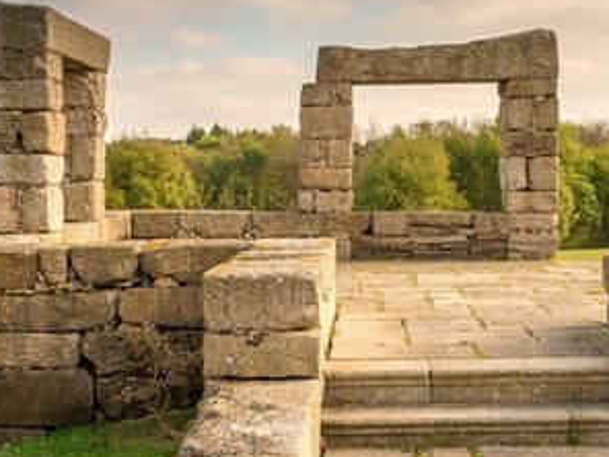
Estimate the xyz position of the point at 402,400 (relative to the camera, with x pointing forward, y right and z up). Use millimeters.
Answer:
(5564, 545, -950)

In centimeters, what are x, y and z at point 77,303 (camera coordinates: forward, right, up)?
(657, -143, -48)

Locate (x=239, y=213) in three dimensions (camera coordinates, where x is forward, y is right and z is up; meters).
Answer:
(13.52, -0.84, 0.20)

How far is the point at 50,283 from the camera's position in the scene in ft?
21.6

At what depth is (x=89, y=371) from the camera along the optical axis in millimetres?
6567

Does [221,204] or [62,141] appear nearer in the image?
[62,141]

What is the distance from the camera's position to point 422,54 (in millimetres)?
12653

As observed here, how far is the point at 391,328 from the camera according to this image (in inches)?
281

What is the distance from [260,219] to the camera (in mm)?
13340

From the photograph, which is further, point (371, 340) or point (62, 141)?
point (62, 141)

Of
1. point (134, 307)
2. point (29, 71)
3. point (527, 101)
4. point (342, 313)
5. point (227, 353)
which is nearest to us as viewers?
point (227, 353)

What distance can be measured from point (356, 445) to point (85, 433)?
1890 millimetres

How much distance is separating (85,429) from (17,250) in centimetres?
122

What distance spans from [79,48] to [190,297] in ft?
17.5

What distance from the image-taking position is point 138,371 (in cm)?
652

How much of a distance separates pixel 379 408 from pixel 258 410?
3.90 ft

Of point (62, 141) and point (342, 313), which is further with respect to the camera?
point (62, 141)

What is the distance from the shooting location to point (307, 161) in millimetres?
13226

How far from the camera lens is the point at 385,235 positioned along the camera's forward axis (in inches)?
516

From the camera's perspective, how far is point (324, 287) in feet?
20.7

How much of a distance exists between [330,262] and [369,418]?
2019mm

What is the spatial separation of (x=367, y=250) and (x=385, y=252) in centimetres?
24

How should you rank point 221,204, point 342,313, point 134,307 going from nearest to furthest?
point 134,307
point 342,313
point 221,204
